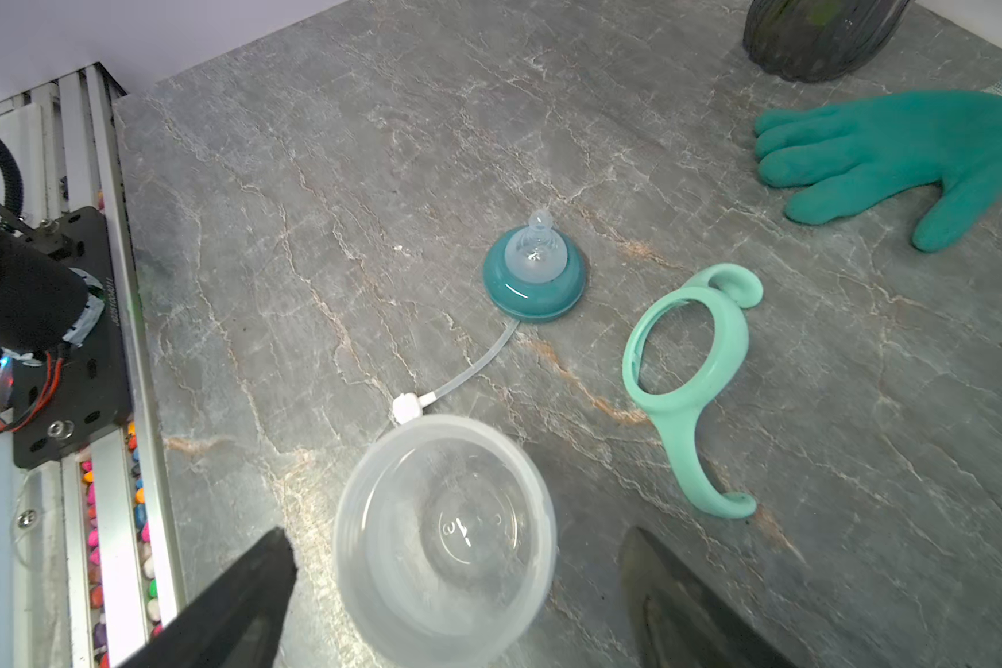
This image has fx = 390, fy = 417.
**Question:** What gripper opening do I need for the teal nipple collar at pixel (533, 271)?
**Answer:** To fit around the teal nipple collar at pixel (533, 271), the fingers should spread 2.5 in.

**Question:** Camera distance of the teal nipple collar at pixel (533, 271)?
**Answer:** The distance from the camera to the teal nipple collar at pixel (533, 271) is 9.6 in.

